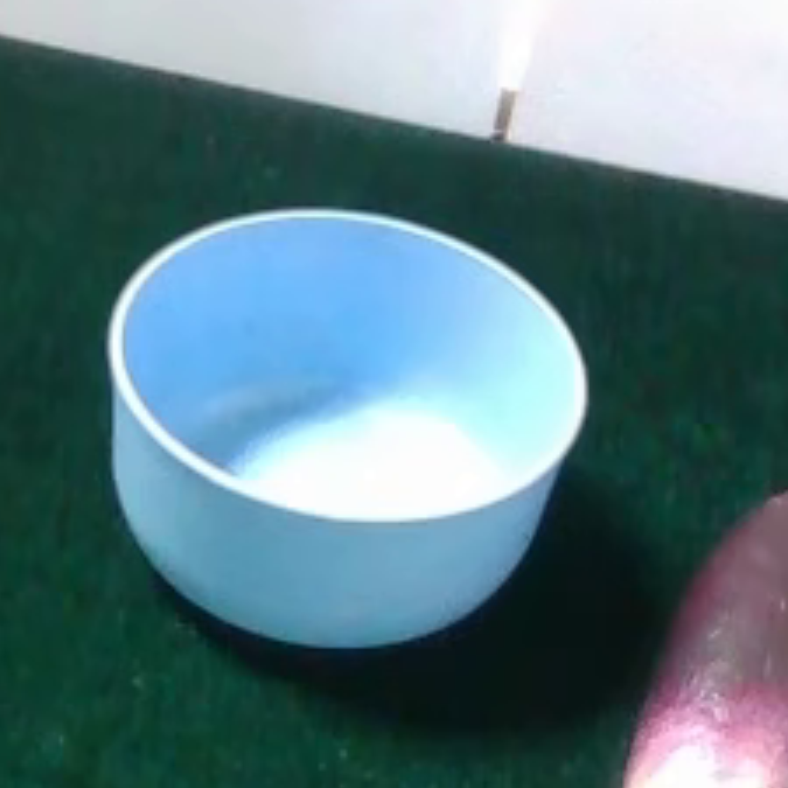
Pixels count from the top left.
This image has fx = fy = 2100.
1. Looking at the bowl, how wide is it? (Unit: inches) Answer in JSON.
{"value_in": 4.3}
2. Which one's nearer, the eggplant at (772, 649) or the bowl? Answer in JSON.
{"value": "eggplant"}
